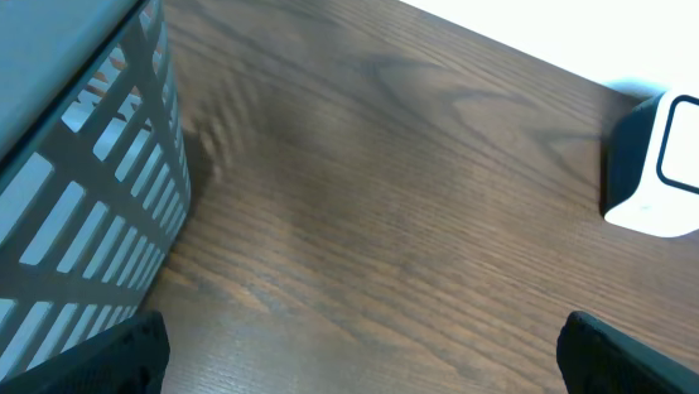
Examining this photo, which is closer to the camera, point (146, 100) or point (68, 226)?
point (68, 226)

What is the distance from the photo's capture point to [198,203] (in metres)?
0.35

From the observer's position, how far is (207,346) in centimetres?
31.7

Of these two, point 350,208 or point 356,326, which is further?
point 350,208

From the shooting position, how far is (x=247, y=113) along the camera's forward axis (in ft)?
1.26

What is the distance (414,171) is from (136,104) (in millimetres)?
265

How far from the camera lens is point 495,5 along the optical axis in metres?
0.42

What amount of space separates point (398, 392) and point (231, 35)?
0.36 meters

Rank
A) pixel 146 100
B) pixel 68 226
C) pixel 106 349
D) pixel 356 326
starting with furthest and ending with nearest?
pixel 356 326 > pixel 146 100 > pixel 68 226 > pixel 106 349

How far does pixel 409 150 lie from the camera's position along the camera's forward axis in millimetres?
398

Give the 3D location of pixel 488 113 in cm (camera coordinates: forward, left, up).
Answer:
(42.8, -14.8, 8.9)

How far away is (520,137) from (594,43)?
129 millimetres

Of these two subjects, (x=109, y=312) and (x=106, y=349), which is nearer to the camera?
(x=106, y=349)

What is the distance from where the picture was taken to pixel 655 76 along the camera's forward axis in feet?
1.42

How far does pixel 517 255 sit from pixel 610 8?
257mm

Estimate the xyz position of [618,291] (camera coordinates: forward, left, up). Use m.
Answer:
(0.389, -0.262, -0.092)

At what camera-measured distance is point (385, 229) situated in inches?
14.55

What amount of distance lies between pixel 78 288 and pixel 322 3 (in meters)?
0.36

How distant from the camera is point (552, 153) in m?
0.42

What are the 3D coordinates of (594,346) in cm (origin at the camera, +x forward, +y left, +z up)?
(8.0, -4.9, -3.0)

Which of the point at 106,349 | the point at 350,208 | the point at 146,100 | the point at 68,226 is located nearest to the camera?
the point at 106,349

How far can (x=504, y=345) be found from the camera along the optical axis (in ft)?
1.16

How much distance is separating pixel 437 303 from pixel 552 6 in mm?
316
